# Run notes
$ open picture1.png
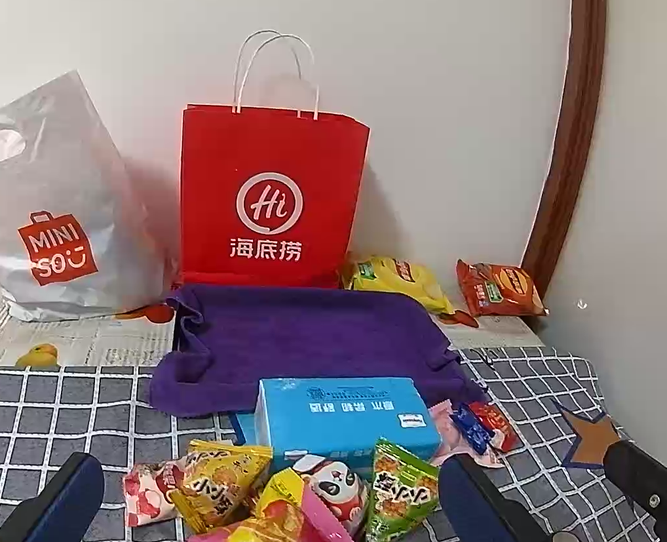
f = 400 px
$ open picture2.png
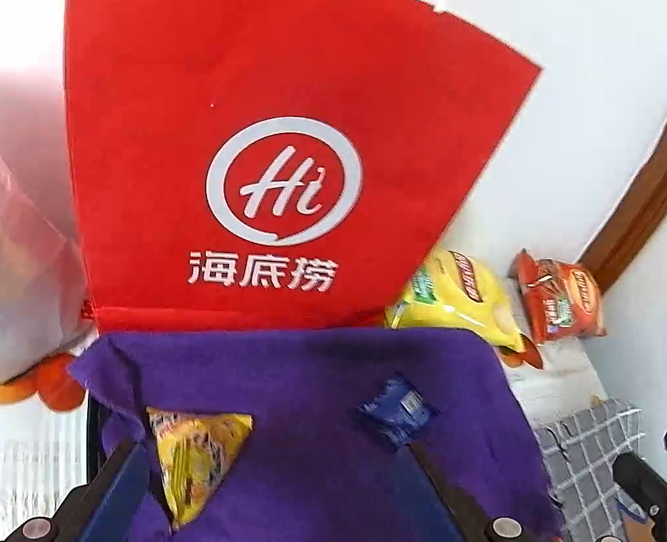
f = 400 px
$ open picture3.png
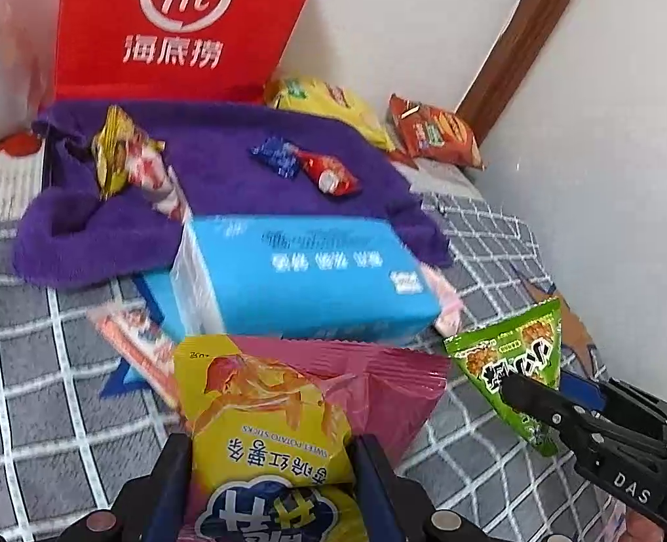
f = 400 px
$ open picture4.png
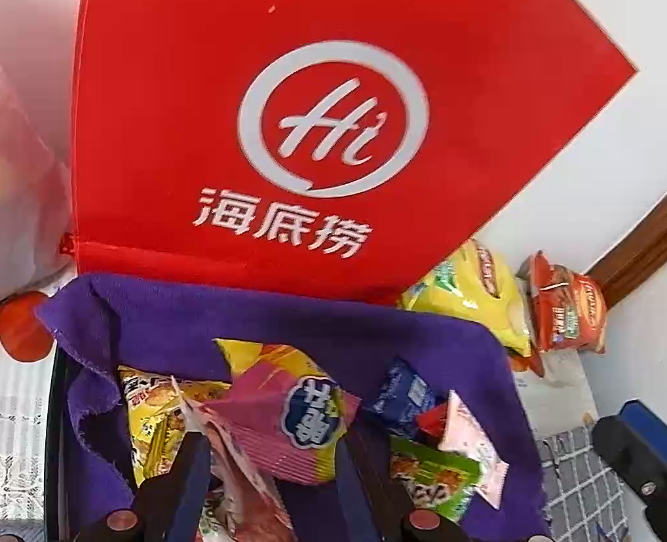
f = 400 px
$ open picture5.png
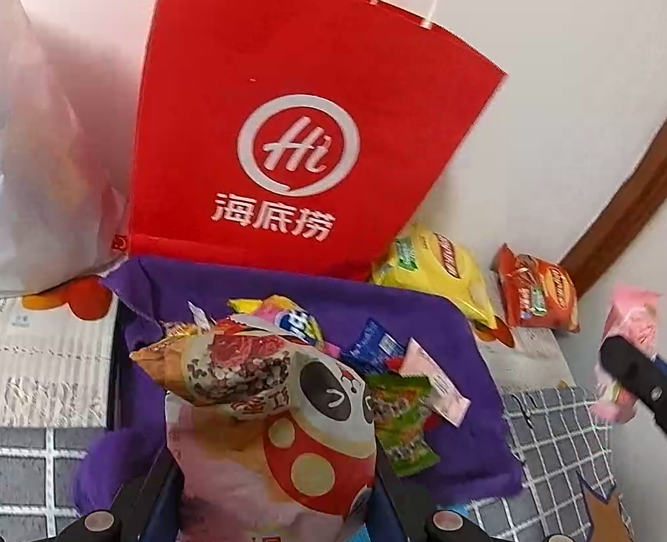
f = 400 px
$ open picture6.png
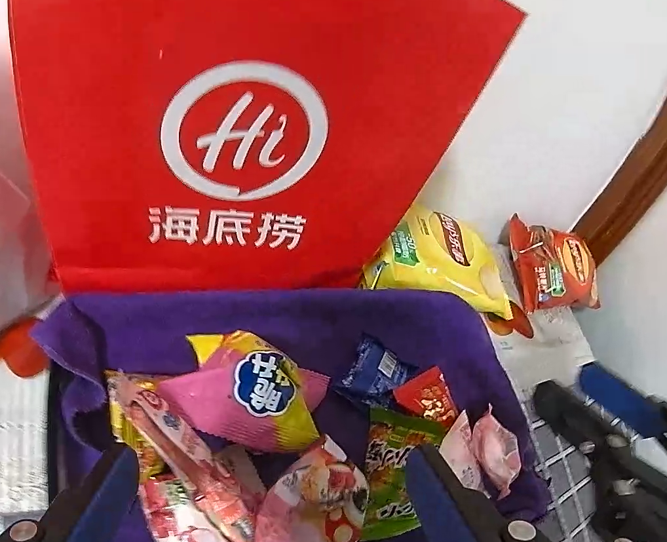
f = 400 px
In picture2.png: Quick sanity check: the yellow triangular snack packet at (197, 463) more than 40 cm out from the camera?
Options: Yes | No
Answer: No
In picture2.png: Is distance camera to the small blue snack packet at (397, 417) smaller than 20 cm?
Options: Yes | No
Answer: No
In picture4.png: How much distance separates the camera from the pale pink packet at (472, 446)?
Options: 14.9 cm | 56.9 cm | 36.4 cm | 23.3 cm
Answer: 23.3 cm
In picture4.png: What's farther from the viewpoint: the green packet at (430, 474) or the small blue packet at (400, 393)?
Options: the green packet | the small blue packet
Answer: the small blue packet
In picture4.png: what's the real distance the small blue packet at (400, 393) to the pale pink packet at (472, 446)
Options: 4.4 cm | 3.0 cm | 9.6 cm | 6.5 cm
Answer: 6.5 cm
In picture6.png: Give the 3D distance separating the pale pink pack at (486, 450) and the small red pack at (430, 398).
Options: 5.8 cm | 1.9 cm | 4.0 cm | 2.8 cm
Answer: 5.8 cm
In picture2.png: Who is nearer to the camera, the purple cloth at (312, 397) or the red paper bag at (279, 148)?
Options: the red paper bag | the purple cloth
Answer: the red paper bag
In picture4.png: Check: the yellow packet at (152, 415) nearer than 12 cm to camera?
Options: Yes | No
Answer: No
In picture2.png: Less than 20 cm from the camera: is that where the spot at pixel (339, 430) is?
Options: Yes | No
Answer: No
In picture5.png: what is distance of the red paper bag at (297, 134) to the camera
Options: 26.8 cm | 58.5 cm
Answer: 26.8 cm
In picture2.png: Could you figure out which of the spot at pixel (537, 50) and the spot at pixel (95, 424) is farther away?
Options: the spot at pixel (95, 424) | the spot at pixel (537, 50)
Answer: the spot at pixel (537, 50)
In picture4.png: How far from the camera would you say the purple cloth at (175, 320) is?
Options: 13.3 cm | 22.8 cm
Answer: 22.8 cm
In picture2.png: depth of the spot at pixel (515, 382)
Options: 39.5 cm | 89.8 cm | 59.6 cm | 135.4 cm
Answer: 39.5 cm
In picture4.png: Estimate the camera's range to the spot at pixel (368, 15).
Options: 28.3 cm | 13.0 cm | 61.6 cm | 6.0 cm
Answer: 13.0 cm
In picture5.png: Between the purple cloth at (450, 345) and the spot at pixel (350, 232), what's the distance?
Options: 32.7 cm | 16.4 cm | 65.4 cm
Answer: 16.4 cm
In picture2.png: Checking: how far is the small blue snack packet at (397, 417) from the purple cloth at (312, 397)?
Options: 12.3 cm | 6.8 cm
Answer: 6.8 cm
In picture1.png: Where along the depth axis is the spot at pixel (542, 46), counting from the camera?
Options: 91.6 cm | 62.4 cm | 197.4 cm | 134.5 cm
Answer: 62.4 cm
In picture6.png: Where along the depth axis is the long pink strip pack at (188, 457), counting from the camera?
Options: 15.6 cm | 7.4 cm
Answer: 15.6 cm
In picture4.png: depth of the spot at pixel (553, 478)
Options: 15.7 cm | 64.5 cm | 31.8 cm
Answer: 31.8 cm
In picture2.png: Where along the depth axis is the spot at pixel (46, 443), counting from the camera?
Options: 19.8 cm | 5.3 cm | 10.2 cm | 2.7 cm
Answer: 19.8 cm
